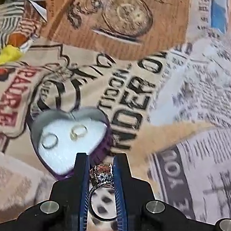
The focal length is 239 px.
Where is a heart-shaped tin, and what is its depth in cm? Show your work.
Position in the image: (37, 127)
Edges: (35, 153), (108, 119)
Size in pixels = √((108 − 35)² + (153 − 119)²) = 81 px
True size ≈ 9.8 cm
Distance from the camera = focal length × true size / size in pixels = 239 × 9.8 / 81 = 28.9 cm
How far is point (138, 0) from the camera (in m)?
0.585
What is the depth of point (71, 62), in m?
0.532
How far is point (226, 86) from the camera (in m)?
0.342
